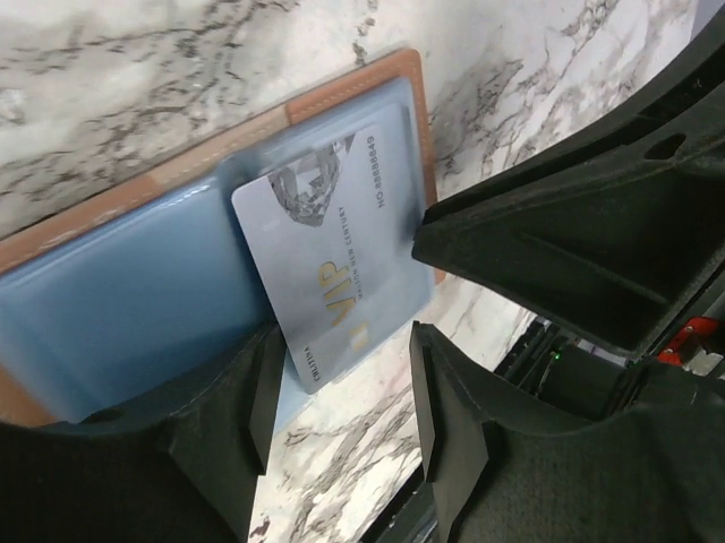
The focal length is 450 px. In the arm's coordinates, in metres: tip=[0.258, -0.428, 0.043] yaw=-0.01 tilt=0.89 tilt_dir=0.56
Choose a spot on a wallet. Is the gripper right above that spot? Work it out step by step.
Wallet: pixel (127, 289)
Going straight down, the gripper lands at: (327, 323)
Gap right in the image ≈ -0.058 m
Gap up in the image ≈ 0.031 m
Image right, in the arm's axes = (cos(yaw), sin(yaw)) = (cos(-0.01), sin(-0.01)) = (1.000, -0.010)
Image up, in the arm's axes = (-sin(yaw), cos(yaw)) = (0.010, 1.000)
Move = gap right · image right + gap up · image up = -0.058 · (1.000, -0.010) + 0.031 · (0.010, 1.000) = (-0.058, 0.032) m
Goal = tip + move = (0.258, -0.428) + (-0.058, 0.032) = (0.200, -0.396) m
Distance to move = √((-0.058)² + 0.032²) = 0.066 m
Lined up (within 0.02 m)? 0.066 ≥ 0.02, so no
